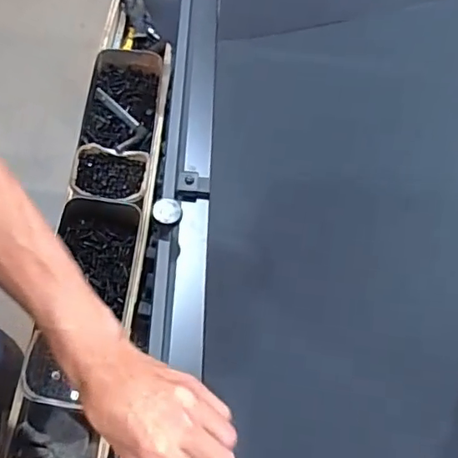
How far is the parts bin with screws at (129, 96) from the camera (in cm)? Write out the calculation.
Opposite edges: (131, 50), (115, 149)
Real size ≈ 18.4 cm
Size in the image = √((131 - 115)² + (149 - 50)²) = 100 px
Focal length ≈ 550 px
Depth = focal length · real size / size in the image = 550 · 18.4 / 100 = 101.2 cm
